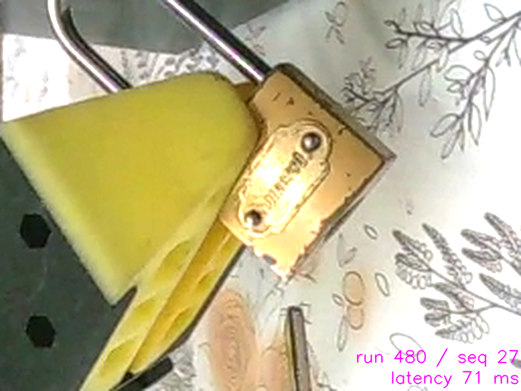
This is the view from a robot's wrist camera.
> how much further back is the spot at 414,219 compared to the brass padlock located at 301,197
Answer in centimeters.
2.3
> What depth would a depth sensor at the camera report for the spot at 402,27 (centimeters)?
16.7
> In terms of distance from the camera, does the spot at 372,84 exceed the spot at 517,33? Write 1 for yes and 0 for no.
1
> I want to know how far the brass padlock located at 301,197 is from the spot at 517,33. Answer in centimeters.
4.6
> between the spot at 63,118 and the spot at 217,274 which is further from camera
spot at 217,274
